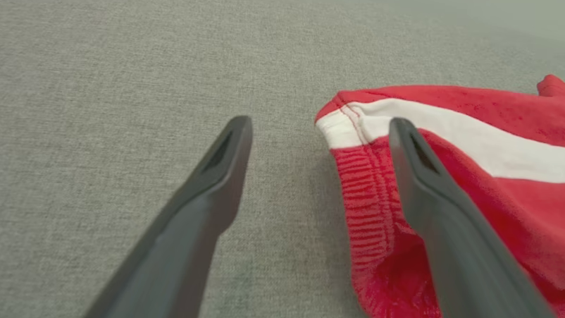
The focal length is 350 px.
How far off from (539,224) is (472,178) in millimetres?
29

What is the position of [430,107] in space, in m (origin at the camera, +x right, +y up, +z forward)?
(0.071, 0.024, 0.159)

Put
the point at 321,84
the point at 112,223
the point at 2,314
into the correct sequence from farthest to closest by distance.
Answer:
the point at 321,84, the point at 112,223, the point at 2,314

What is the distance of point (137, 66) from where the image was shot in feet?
0.731

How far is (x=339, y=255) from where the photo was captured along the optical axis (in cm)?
16.9

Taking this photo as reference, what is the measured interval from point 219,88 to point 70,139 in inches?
3.38

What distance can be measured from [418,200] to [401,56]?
0.244 m

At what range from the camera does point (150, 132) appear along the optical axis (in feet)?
0.629

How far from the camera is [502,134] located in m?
0.166

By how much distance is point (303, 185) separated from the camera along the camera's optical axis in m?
0.187

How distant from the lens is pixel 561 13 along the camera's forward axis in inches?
30.29

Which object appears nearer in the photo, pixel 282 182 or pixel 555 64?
pixel 282 182

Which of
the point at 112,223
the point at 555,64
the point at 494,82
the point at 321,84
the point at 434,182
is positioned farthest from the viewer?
the point at 555,64

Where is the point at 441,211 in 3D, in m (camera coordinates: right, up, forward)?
(0.034, -0.011, 0.073)

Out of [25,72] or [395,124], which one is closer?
[395,124]

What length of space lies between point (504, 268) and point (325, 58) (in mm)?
226

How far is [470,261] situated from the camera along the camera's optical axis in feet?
0.210

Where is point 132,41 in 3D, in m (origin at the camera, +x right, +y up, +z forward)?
(-0.104, 0.082, 0.238)

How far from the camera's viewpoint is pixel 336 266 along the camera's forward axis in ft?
0.544

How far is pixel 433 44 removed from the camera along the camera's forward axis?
32.0 cm

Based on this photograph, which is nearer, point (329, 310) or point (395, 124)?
point (395, 124)

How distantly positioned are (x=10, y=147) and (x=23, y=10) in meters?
0.133

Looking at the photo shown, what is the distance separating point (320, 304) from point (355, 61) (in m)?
0.186
